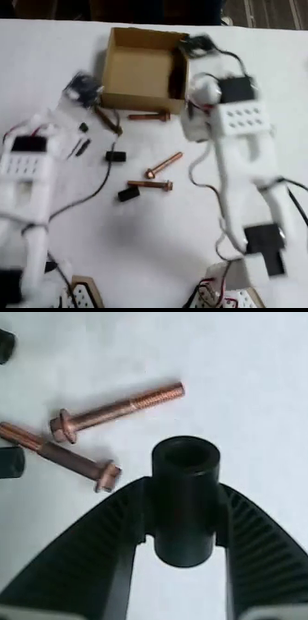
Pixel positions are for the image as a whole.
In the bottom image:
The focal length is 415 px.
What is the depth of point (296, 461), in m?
0.24
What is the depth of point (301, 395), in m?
0.23
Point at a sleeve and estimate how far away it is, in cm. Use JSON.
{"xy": [186, 507], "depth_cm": 12.2}
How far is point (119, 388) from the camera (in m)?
0.23
